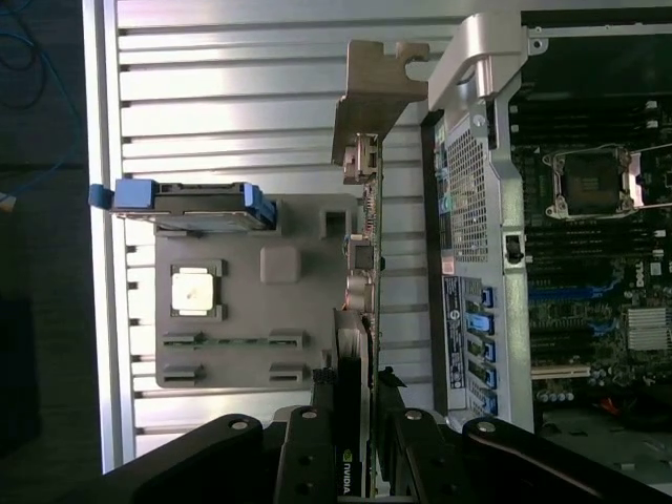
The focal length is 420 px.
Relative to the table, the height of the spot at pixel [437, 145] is 2 cm.
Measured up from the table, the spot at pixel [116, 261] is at 0 cm.
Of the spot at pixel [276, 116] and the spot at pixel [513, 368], the spot at pixel [276, 116] is lower.
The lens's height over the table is 44 cm.
